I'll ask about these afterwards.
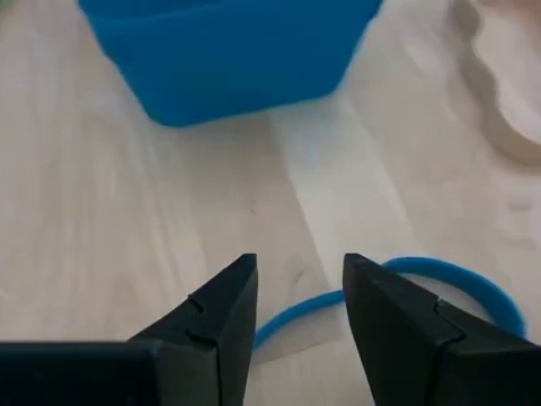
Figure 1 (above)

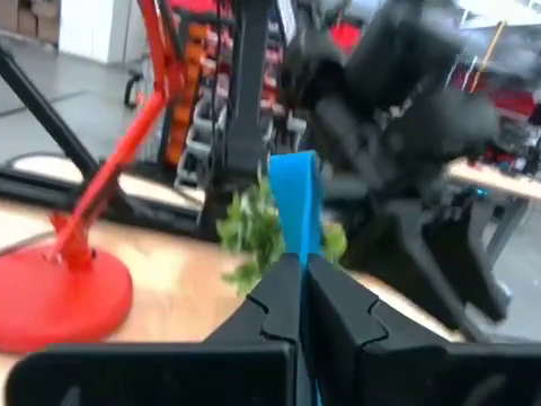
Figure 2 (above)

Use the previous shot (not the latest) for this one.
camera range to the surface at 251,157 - 182 mm
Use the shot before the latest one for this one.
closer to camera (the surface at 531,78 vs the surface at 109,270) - the surface at 109,270
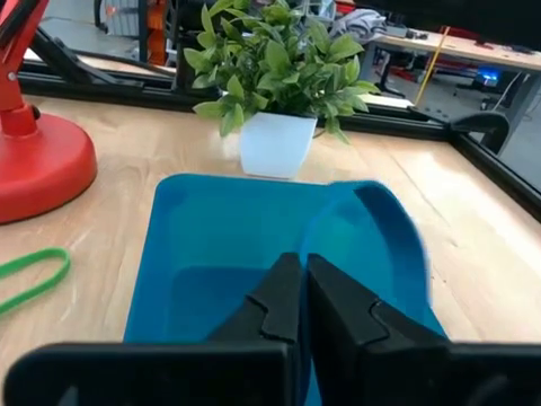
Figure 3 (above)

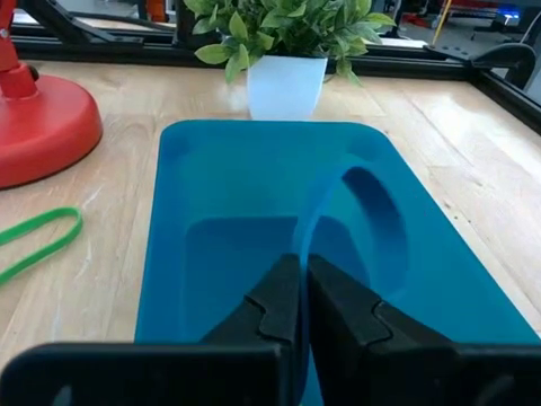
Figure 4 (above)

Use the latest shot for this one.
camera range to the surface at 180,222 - 228 mm
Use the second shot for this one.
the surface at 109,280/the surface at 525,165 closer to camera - the surface at 109,280
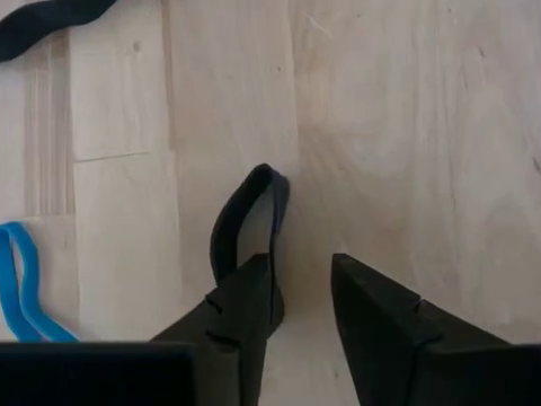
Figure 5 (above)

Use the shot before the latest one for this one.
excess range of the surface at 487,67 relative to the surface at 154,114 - 144 mm
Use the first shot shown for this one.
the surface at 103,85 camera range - 203 mm
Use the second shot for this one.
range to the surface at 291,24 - 386 mm
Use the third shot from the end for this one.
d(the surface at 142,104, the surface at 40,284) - 301 mm
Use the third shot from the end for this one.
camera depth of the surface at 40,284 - 209 mm
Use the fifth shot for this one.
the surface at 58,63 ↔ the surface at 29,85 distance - 17 mm
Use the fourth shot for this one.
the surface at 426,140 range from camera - 359 mm
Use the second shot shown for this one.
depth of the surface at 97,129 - 3281 mm
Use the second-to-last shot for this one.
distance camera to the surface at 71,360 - 34 mm
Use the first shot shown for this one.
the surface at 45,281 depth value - 150 mm
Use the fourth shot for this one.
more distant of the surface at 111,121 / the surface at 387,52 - the surface at 387,52
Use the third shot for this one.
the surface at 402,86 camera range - 3461 mm
